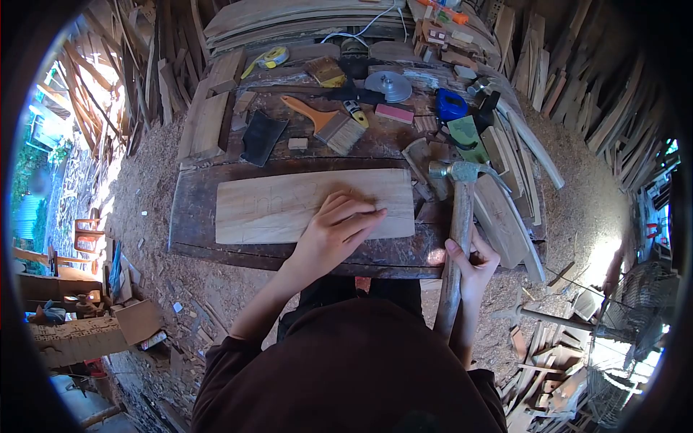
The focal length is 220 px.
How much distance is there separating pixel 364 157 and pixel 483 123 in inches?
9.92

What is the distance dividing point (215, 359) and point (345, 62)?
63.9 centimetres

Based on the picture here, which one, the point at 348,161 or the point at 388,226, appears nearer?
the point at 388,226

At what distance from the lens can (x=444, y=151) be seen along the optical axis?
0.352 metres

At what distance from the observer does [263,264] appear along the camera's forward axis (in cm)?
34.0

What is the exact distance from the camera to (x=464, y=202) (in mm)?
278

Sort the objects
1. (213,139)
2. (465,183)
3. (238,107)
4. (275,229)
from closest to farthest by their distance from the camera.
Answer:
(465,183) < (275,229) < (213,139) < (238,107)

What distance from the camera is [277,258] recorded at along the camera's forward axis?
0.341 meters

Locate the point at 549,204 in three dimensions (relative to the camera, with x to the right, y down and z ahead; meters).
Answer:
(1.605, -0.121, 1.232)

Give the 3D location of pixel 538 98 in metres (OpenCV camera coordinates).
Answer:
(1.768, -1.133, 1.242)

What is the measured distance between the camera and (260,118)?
367 mm

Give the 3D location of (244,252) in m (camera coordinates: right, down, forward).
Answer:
(-0.176, 0.054, 0.340)

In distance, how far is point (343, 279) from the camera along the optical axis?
56.0cm

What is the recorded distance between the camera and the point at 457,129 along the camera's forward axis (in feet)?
1.193

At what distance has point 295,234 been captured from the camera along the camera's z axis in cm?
30.9

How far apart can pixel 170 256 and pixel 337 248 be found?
1.595m

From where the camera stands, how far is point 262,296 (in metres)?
0.302

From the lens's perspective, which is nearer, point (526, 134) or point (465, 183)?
point (465, 183)

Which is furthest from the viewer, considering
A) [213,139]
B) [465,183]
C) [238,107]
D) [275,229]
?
[238,107]

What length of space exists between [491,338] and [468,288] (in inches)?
53.00

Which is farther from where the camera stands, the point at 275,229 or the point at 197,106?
the point at 197,106

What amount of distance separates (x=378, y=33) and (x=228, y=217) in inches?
29.42

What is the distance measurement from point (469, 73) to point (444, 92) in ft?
0.464
